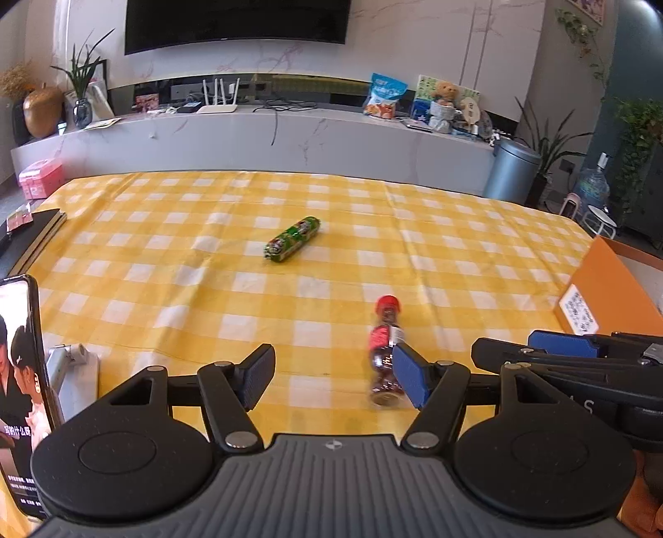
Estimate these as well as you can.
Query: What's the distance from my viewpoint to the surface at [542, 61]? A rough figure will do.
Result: Close to 124 cm.
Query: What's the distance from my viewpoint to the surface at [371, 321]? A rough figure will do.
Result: Close to 27 cm.
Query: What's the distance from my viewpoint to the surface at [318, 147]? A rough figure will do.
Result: Close to 140 cm.
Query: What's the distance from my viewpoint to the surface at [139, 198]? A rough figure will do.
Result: Close to 39 cm.
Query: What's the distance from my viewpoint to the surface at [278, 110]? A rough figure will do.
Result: Close to 134 cm.
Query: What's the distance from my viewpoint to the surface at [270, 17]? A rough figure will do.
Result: Close to 106 cm.
